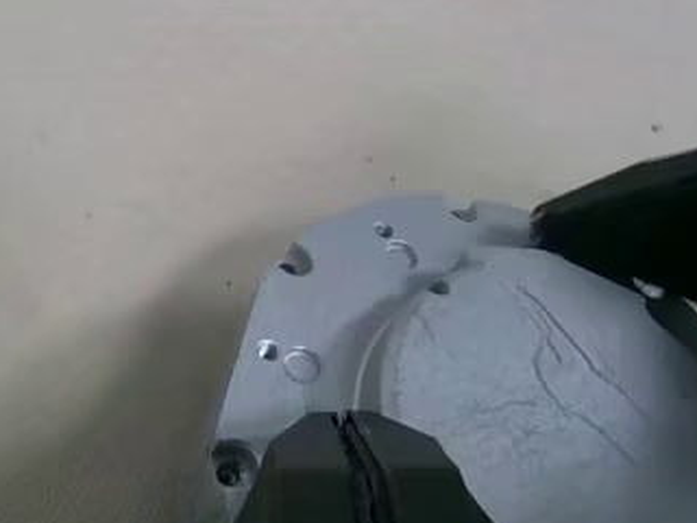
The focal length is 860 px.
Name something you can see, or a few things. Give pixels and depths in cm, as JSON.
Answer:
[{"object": "light-grey round motor housing", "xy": [549, 432], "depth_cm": 11.6}]

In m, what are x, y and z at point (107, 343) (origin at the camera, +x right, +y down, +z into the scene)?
(-0.041, 0.014, 0.143)

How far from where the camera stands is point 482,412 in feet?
0.376

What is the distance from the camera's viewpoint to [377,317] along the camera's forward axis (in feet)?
0.414

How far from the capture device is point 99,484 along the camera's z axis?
127 millimetres

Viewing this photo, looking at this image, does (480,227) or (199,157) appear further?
(199,157)

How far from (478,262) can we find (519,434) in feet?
0.100

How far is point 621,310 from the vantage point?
135mm

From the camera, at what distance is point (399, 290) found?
0.131m

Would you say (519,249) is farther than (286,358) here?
Yes

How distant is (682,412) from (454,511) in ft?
0.217

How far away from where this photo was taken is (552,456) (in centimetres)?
11.4

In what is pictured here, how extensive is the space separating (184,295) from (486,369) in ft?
0.201

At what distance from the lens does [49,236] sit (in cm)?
15.2

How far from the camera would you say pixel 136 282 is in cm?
15.3

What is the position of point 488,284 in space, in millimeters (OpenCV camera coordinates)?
(20, 4, 129)

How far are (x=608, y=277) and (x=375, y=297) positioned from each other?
0.140 feet
